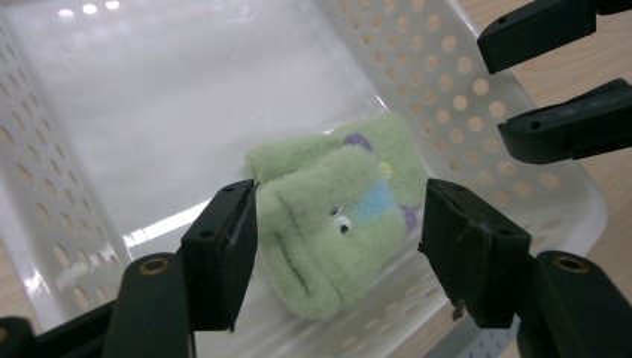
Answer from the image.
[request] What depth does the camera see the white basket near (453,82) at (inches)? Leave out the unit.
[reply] 7.4
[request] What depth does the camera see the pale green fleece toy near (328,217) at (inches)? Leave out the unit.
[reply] 6.0
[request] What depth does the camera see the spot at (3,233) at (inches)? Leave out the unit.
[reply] 3.6
